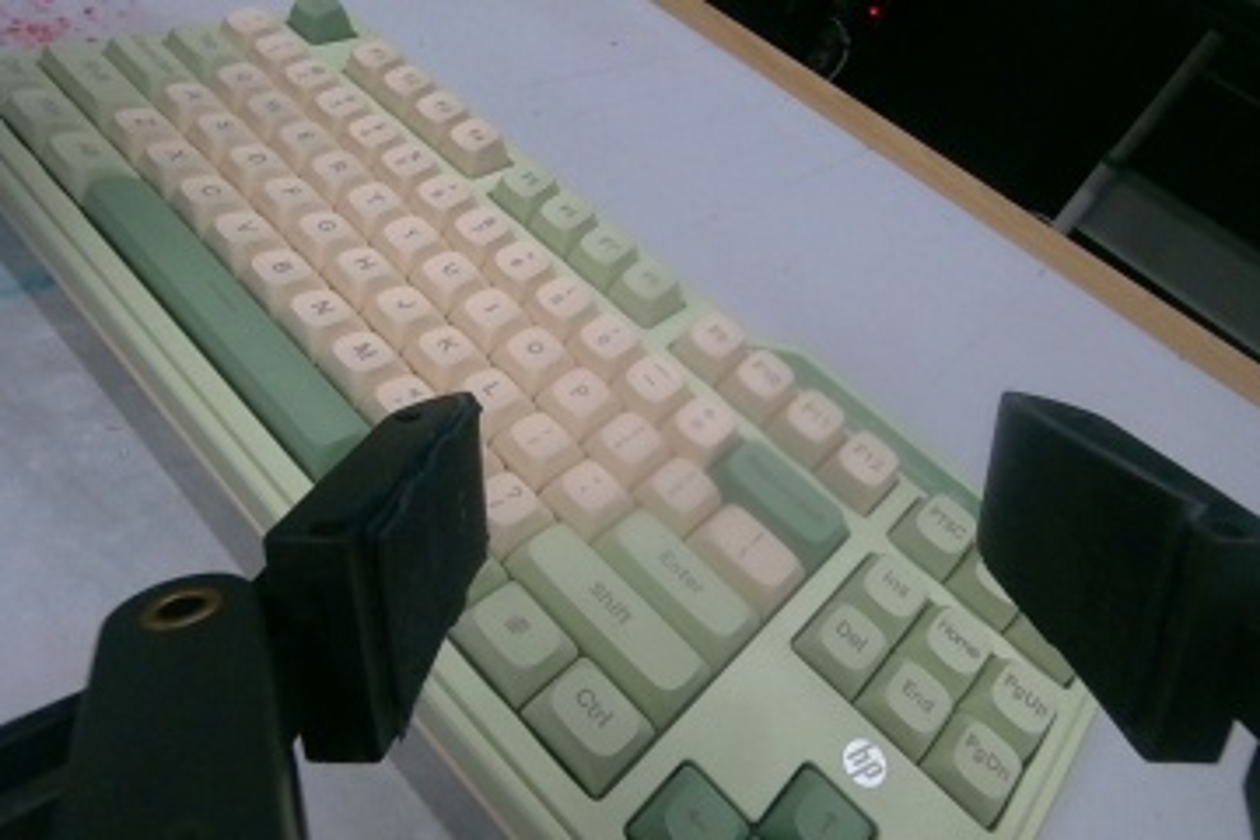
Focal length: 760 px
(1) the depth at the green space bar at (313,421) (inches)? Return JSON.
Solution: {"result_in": 7.1}
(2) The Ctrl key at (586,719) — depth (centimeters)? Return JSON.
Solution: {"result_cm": 15.2}
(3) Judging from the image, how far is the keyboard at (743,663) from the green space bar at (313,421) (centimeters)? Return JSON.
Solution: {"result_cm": 11.6}
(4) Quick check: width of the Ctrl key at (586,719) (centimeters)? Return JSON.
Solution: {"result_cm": 2.1}
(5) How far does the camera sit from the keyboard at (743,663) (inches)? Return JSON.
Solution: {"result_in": 6.9}
